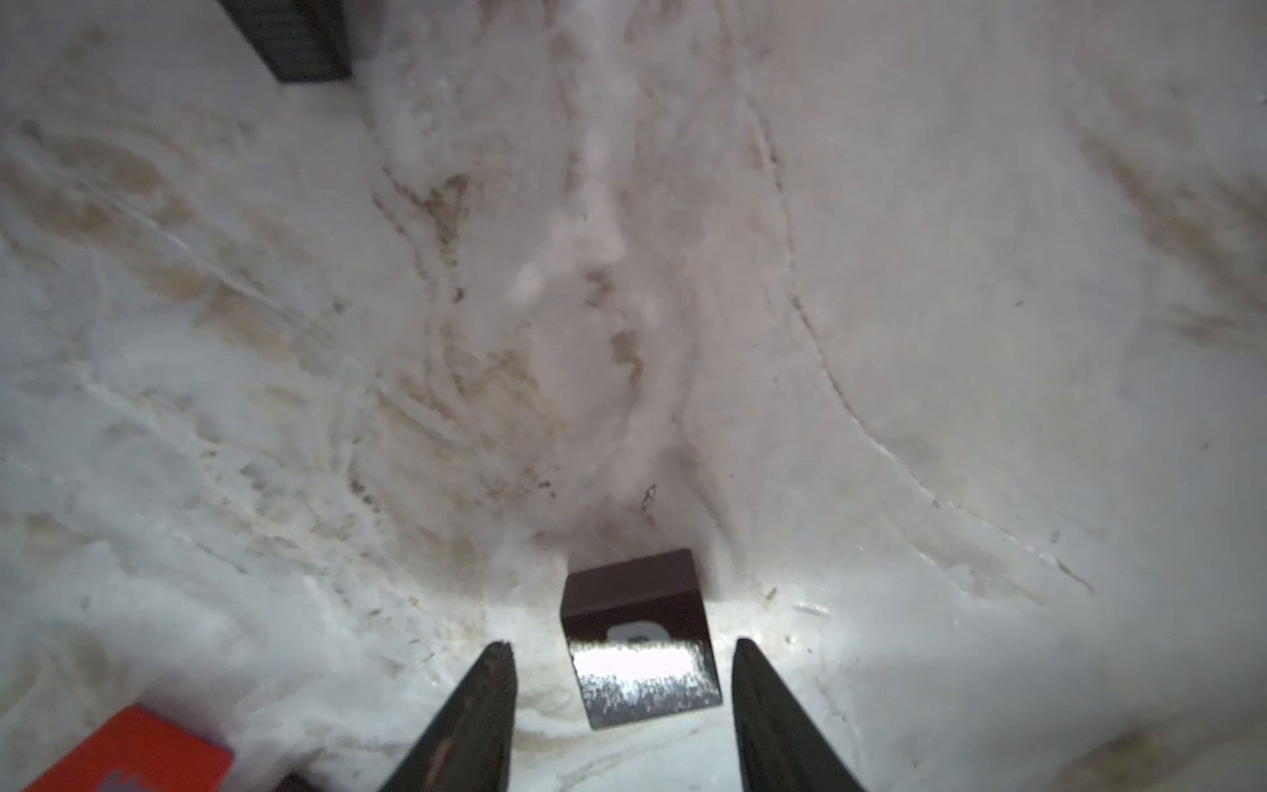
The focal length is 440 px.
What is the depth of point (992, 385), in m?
0.094
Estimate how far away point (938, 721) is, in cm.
11.2
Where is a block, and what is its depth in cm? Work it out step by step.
Location: (631, 612)
Opposite edges: (570, 653), (706, 625)
Apparent size = √((706 - 570)² + (653 - 625)²) = 139 px
Physical size ≈ 2.8 cm
Depth = focal length · physical size / apparent size = 440 · 2.8 / 139 = 8.9 cm
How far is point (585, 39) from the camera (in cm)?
8.0
